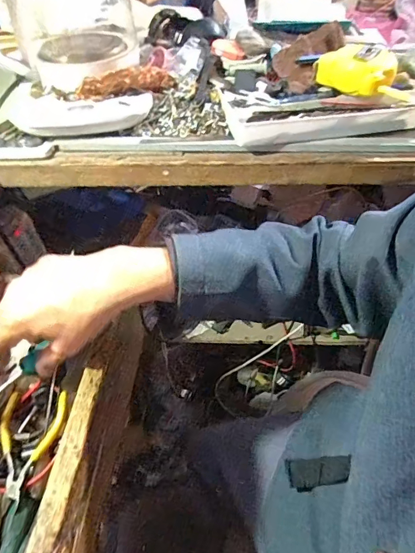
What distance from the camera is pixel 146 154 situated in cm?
49.2

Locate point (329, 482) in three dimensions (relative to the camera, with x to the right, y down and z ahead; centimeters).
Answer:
(13.3, 22.3, 47.6)

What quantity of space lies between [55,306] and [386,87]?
420mm

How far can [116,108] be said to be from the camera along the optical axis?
19.82 inches

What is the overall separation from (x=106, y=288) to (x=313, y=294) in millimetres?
197

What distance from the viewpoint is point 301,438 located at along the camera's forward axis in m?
0.538

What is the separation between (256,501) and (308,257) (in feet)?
1.098

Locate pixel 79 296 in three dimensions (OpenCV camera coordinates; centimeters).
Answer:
(-10.9, 1.7, 37.2)

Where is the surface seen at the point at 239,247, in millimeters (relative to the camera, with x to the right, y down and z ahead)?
(31, -28, 407)

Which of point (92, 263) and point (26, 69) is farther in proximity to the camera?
point (26, 69)

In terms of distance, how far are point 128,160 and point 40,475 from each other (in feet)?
1.112

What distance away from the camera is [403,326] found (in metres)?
0.258

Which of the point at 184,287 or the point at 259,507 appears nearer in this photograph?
the point at 184,287

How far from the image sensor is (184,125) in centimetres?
50.6

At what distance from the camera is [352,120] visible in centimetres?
46.0

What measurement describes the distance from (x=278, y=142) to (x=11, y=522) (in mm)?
459

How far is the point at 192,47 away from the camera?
540 millimetres

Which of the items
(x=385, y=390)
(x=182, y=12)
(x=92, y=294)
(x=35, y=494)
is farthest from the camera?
(x=182, y=12)

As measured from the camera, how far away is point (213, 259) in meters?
0.394

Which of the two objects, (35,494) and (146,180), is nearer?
(35,494)

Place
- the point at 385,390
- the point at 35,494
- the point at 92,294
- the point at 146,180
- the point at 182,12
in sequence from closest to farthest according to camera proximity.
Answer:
the point at 385,390 < the point at 92,294 < the point at 35,494 < the point at 146,180 < the point at 182,12

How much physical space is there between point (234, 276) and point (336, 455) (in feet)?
0.809

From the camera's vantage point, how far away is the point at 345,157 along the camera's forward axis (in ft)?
1.528
